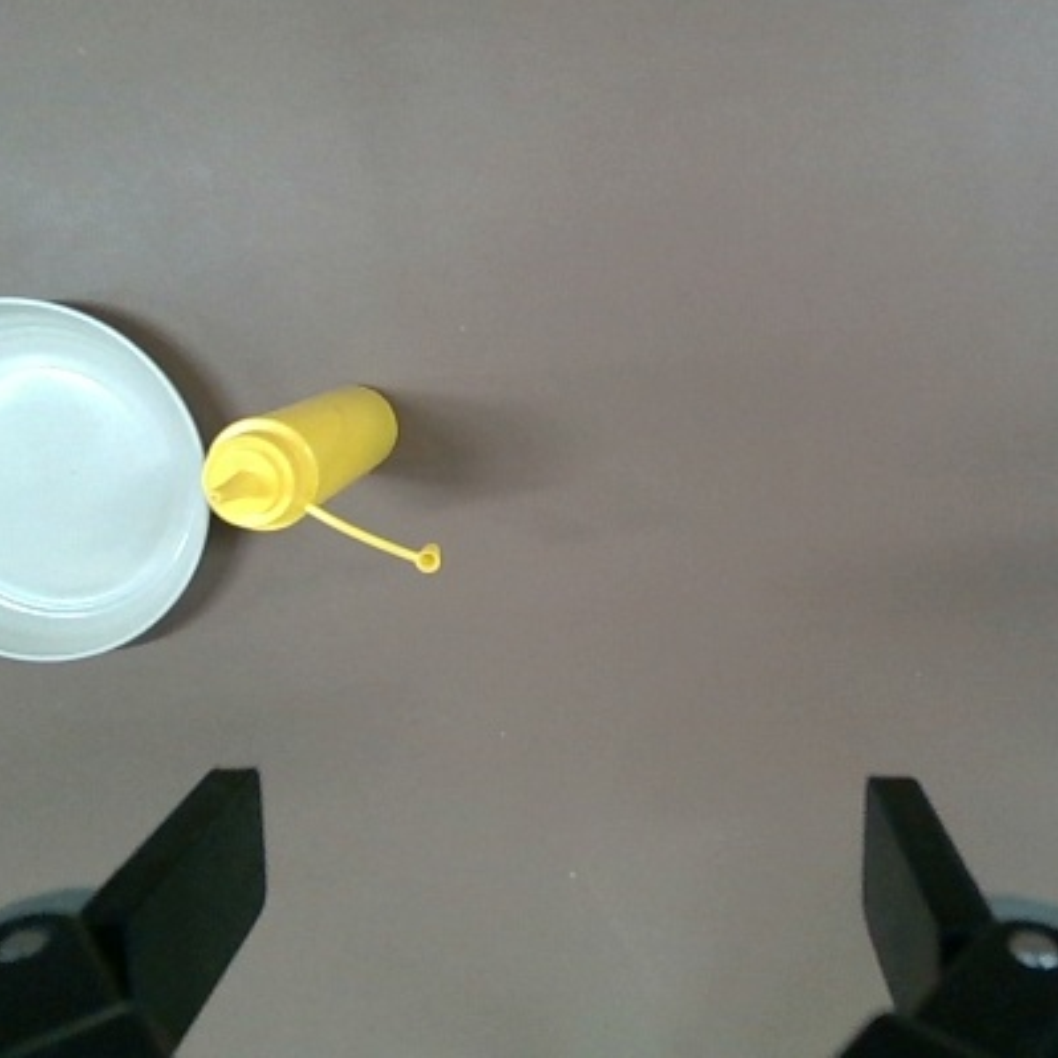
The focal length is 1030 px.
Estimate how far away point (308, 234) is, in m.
0.543
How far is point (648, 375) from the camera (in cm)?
55.0
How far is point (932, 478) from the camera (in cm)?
55.8
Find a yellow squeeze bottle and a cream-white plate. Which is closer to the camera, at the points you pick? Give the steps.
Yellow squeeze bottle: at (277, 462), depth ≈ 41.7 cm
Cream-white plate: at (25, 454), depth ≈ 56.2 cm
Depths: 41.7 < 56.2
Answer: yellow squeeze bottle
